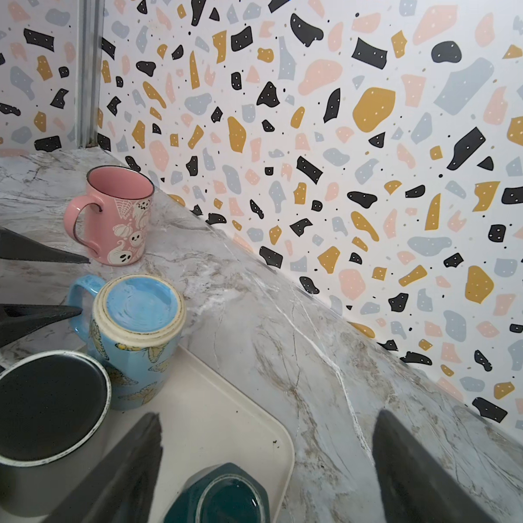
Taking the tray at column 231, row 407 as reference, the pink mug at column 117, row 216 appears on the left side in the photo.
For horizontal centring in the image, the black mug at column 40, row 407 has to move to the right.
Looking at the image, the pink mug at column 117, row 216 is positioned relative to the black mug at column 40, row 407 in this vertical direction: up.
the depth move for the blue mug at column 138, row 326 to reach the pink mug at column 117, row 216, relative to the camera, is farther
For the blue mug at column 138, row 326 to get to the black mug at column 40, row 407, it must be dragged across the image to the left.
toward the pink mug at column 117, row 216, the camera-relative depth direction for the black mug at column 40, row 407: farther
